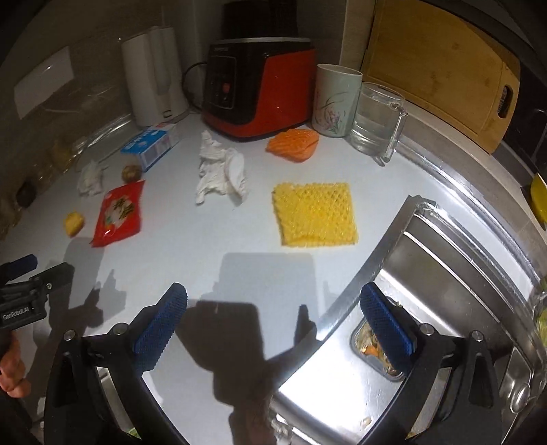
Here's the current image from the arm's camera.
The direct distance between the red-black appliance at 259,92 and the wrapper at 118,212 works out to 28.5 cm.
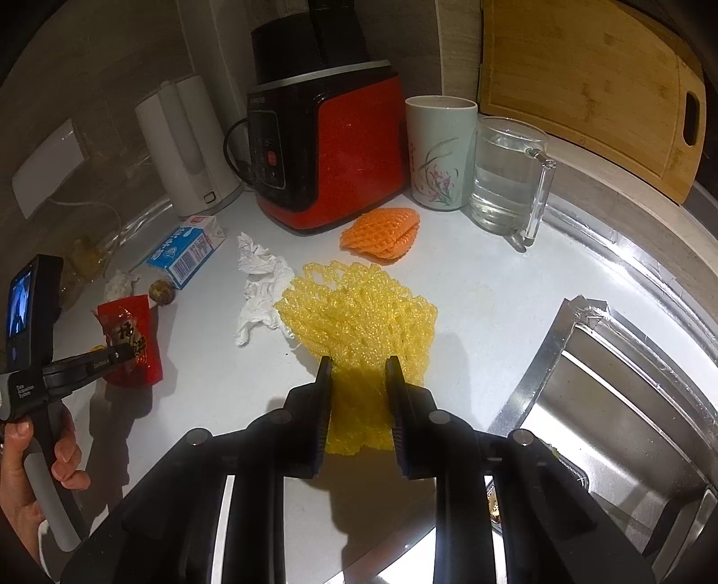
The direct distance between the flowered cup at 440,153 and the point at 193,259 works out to 32.9 cm.
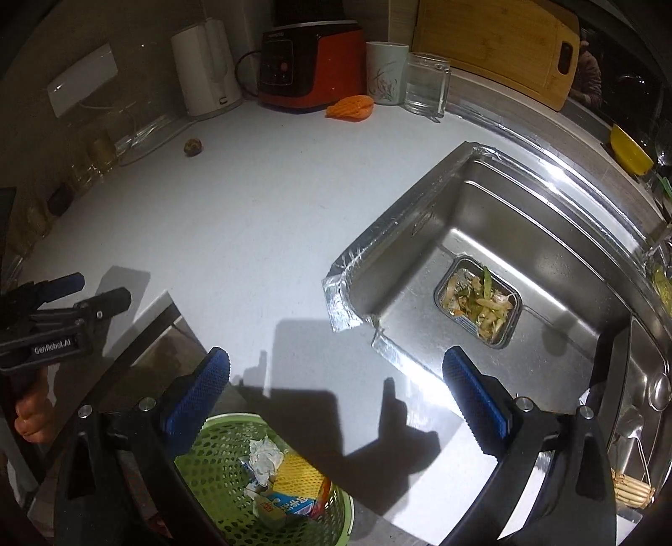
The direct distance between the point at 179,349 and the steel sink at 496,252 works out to 56.7 cm.
